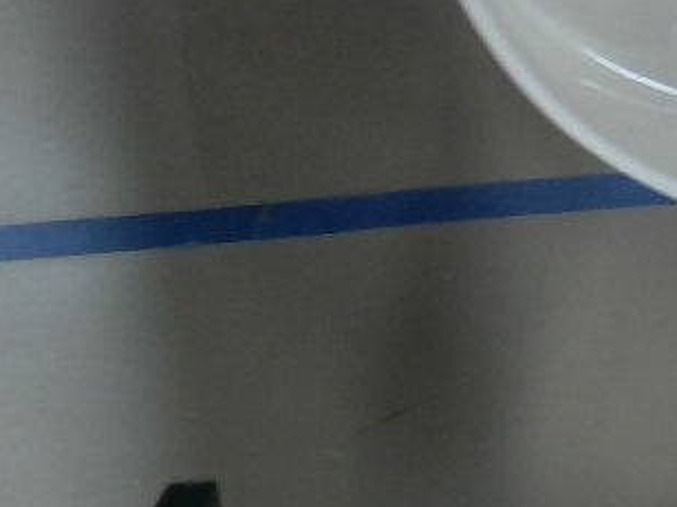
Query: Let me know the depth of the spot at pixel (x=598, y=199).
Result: Approximately 26.2 cm.
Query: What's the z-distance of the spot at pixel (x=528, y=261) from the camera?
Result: Approximately 26.8 cm.
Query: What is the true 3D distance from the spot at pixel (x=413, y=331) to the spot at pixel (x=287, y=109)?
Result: Approximately 6.8 cm.
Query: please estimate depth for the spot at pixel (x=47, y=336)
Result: Approximately 27.5 cm.
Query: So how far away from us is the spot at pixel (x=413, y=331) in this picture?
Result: Approximately 27.4 cm.
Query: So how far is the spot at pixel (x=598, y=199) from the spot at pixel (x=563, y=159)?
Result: Approximately 1.5 cm.
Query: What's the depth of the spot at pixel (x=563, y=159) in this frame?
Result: Approximately 25.8 cm.
